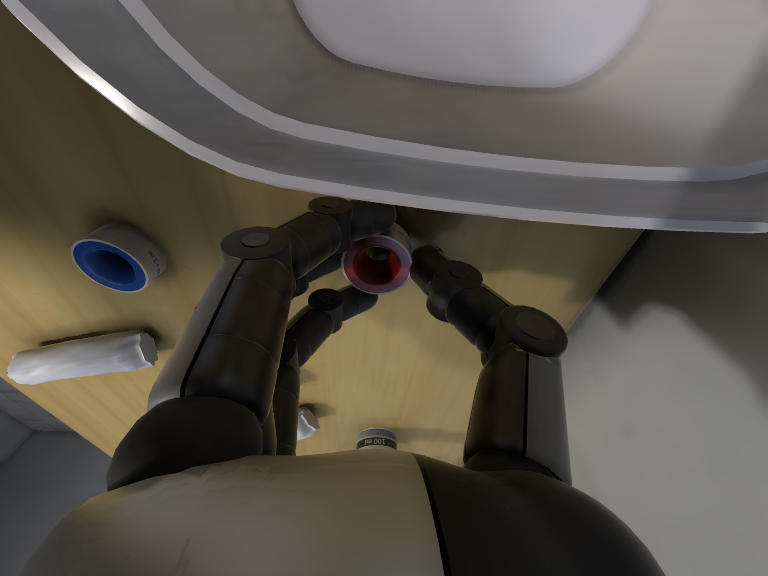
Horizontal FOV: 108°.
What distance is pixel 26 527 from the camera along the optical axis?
168.0 cm

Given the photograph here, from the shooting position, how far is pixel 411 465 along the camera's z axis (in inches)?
1.46

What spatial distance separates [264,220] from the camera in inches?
5.56

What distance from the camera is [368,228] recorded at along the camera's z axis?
0.107 meters

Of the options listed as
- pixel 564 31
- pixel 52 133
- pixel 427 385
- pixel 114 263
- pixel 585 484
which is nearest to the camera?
pixel 564 31

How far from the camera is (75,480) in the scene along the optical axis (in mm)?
1874

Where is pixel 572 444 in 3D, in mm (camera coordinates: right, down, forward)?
(128, 107, 189)

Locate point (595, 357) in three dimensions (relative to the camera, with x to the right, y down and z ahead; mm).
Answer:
(134, 44, 176)

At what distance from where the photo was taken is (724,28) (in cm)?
7.3

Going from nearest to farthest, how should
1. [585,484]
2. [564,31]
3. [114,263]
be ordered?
[564,31] → [114,263] → [585,484]

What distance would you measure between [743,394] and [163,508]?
180mm

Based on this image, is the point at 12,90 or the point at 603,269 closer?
the point at 12,90

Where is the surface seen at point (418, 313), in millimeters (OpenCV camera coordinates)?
(23, 17, 183)

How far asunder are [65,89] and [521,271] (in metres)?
0.220

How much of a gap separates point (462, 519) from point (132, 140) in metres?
0.169

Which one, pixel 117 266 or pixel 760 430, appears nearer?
pixel 760 430

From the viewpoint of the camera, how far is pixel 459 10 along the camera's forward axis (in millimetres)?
91

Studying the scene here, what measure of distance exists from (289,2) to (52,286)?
209 millimetres

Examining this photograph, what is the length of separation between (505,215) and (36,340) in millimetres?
316

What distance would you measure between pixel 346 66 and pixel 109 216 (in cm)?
13.8

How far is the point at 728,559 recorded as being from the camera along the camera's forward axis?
0.108m

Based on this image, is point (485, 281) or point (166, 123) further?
point (485, 281)

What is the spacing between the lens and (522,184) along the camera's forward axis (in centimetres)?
5.1
